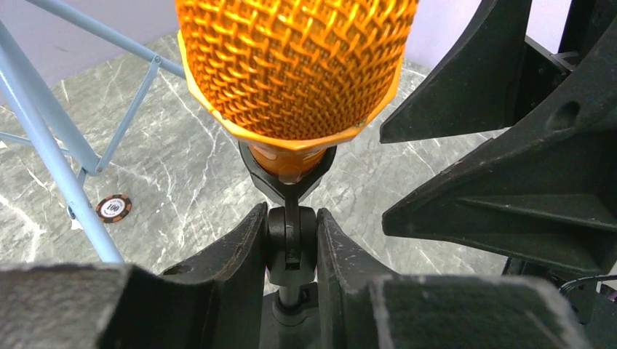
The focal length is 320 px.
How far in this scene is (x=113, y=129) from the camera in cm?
46.2

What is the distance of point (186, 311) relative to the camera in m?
0.049

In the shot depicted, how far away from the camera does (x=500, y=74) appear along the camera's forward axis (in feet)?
0.554

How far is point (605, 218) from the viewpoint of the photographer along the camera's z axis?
0.339 feet

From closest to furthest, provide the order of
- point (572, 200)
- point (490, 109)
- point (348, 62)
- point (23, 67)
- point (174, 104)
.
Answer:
point (348, 62) < point (572, 200) < point (490, 109) < point (23, 67) < point (174, 104)

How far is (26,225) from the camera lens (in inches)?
14.10

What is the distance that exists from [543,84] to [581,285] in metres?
0.308

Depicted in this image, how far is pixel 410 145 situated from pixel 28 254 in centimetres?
49.6

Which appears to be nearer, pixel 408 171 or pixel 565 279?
pixel 565 279

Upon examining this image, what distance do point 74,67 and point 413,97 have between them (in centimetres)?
60.0

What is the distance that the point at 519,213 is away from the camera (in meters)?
0.114

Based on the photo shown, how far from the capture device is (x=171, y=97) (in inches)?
20.18

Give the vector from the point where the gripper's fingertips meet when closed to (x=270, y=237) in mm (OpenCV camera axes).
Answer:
(-8, 5, -32)

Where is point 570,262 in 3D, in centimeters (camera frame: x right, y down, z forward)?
(9.8, 3.2, 11.6)

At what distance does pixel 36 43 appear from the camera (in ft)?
1.591

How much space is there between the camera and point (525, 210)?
11.2 cm

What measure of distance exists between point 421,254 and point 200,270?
33.5cm

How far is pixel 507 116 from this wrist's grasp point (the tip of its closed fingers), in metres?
0.138

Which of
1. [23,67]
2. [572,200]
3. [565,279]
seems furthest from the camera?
[565,279]

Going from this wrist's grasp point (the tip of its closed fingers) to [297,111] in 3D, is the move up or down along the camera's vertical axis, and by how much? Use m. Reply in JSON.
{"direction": "up", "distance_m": 0.032}

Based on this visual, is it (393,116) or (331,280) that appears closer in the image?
(331,280)

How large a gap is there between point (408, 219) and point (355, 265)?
0.207 feet

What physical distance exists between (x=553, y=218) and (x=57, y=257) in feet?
1.412

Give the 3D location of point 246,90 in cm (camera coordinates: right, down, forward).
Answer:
(-1.3, -1.8, 6.7)

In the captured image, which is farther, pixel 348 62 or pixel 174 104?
pixel 174 104

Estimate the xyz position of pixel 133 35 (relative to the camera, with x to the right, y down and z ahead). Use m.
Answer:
(-0.331, -0.269, 0.591)

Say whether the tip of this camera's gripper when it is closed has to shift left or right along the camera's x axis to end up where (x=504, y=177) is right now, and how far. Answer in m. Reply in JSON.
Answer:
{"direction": "right", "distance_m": 0.077}
